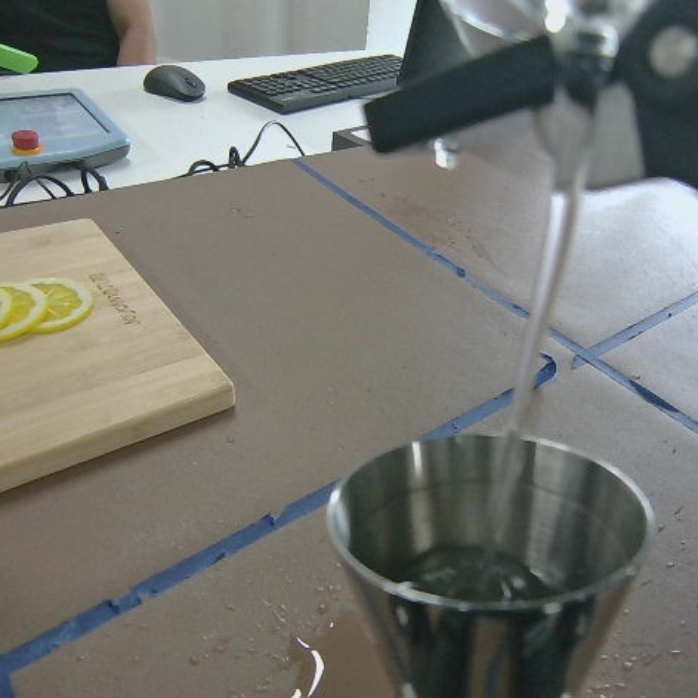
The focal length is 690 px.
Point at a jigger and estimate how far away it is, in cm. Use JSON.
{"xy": [413, 505], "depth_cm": 21.9}
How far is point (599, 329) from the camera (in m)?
0.538
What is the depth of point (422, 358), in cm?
47.6
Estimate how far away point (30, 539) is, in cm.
32.1
